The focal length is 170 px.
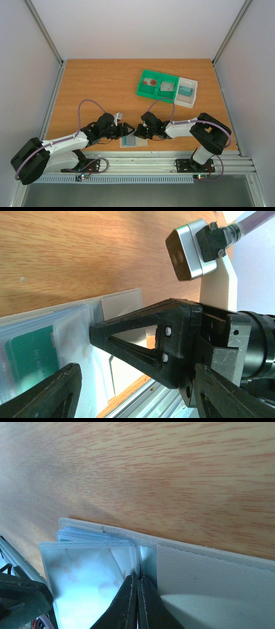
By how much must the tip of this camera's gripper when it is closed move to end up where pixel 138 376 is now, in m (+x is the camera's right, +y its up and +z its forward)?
(0.002, -0.045, 0.116)

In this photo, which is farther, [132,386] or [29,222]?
[132,386]

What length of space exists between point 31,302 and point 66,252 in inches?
1.70

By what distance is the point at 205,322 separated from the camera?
0.398 ft

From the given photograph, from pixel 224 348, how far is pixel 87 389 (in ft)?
0.390

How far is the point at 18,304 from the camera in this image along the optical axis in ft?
0.340

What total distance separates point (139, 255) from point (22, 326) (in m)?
0.133

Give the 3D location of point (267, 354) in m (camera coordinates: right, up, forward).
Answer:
(0.095, -0.030, 0.120)

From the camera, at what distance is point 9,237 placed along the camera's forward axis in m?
0.096

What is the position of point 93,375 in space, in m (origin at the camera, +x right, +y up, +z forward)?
(-0.040, -0.057, 0.155)

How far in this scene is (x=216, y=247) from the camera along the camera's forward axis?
11.5cm

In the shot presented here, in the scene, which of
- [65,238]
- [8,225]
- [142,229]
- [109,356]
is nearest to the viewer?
[8,225]

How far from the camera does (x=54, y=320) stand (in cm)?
12.0

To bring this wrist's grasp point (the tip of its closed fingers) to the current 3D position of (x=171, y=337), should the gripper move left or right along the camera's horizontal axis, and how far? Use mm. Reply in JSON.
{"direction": "right", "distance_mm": 25}

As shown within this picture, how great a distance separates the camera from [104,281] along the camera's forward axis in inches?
6.07

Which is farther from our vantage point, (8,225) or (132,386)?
(132,386)

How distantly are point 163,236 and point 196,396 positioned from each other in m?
0.193

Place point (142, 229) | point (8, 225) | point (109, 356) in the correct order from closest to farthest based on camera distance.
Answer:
point (8, 225), point (109, 356), point (142, 229)

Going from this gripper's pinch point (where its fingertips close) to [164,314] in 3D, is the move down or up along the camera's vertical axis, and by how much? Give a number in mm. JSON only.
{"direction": "up", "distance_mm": 33}

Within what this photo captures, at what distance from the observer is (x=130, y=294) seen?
182 mm

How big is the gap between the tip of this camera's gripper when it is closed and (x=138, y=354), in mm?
41

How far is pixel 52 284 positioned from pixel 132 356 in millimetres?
80

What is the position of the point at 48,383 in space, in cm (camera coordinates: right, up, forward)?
(-3.7, -3.0, 7.1)

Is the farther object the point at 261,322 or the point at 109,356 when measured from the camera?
the point at 109,356

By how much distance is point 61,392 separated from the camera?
0.268 ft

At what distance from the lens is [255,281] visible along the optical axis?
56.2 centimetres

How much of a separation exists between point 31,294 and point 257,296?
0.669 m
